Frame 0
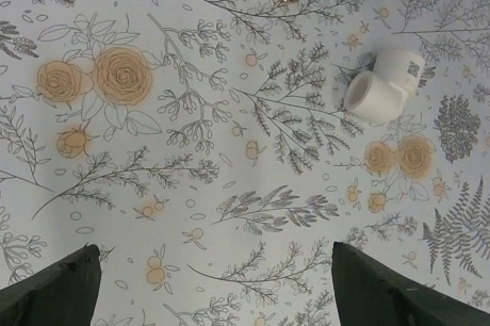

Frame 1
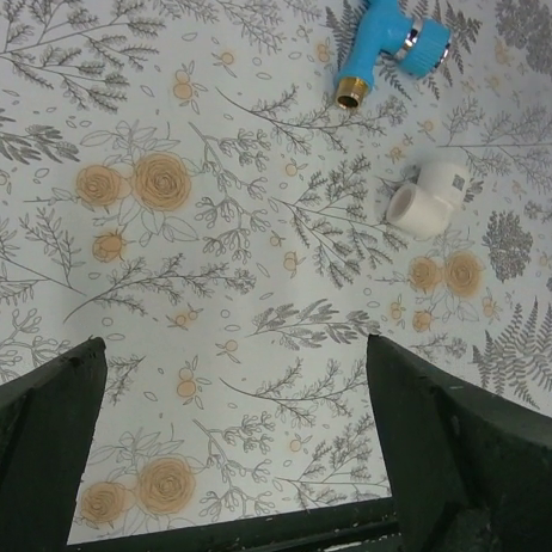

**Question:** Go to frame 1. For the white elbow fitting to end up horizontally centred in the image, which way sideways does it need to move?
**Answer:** left

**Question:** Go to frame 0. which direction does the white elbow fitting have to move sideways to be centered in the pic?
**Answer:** left

